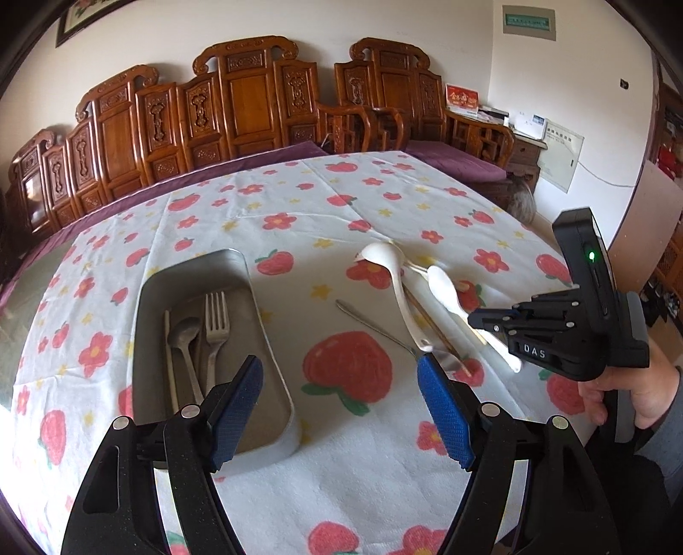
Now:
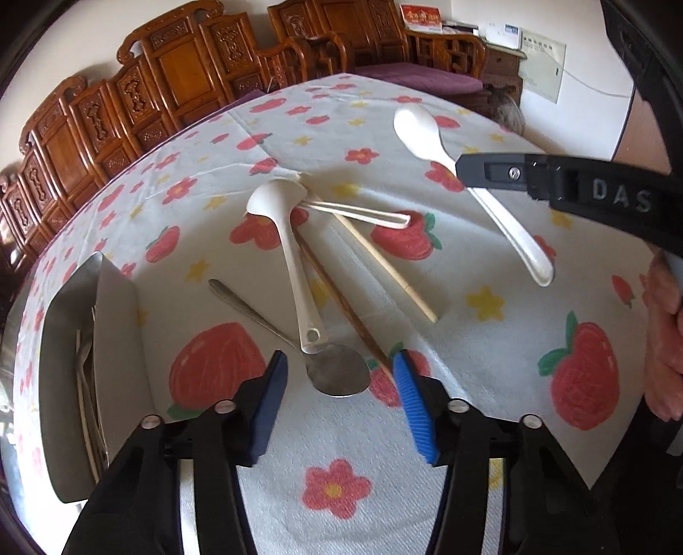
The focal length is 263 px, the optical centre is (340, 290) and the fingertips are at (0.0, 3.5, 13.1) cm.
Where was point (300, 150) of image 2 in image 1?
[386, 220]
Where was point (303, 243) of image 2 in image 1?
[406, 289]
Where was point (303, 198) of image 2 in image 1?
[404, 260]
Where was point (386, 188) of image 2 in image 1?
[452, 264]
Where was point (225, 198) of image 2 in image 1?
[332, 243]
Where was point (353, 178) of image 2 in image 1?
[430, 253]
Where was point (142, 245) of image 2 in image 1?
[248, 257]
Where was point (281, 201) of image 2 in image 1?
[394, 259]
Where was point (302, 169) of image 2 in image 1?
[392, 237]
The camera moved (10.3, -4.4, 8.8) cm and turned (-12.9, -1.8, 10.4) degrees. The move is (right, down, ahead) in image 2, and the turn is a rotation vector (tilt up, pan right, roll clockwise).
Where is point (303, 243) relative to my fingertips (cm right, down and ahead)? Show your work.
Same point in image 1: (406, 289)
Lens distortion: small
Corrected for the turn = (406, 289) rotated by (12.9, 1.8, -10.4) degrees = (410, 215)
Shift in x = 410 - 303 = 107 px
Pixels from centre = 410 - 340 = 70 px
Depth = (focal length * move right - pixels from centre * move ahead) / shift = (263 * 10.3 - 70 * 8.8) / 107 = (2708.9 - 616) / 107 = 2092.9 / 107 = 19.6 cm
Right of the camera = (x - centre x) * depth / focal length = (303 - 340) * 19.6 / 263 = -2.8 cm
Down from the camera = (y - centre y) * depth / focal length = (243 - 290) * 19.6 / 263 = -3.5 cm
Offset = (right, down, depth) - fingertips = (-2.8, -3.5, 19.6) - (0.0, 3.5, 13.1) = (-2.8, -7.0, 6.5) cm
Would closing now pinch that exact spot? no
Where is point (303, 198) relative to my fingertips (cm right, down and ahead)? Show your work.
Same point in image 1: (404, 260)
Lens distortion: small
Corrected for the turn = (404, 260) rotated by (12.9, 1.8, -10.4) degrees = (404, 184)
Shift in x = 404 - 303 = 101 px
Pixels from centre = 404 - 340 = 64 px
Depth = (focal length * move right - pixels from centre * move ahead) / shift = (263 * 10.3 - 64 * 8.8) / 101 = (2708.9 - 563.2) / 101 = 2145.7 / 101 = 21.2 cm
Right of the camera ≈ -3.2 cm
Down from the camera ≈ -7.9 cm
Offset = (right, down, depth) - fingertips = (-3.2, -7.9, 21.2) - (0.0, 3.5, 13.1) = (-3.2, -11.4, 8.1) cm
Would closing now pinch that exact spot? no
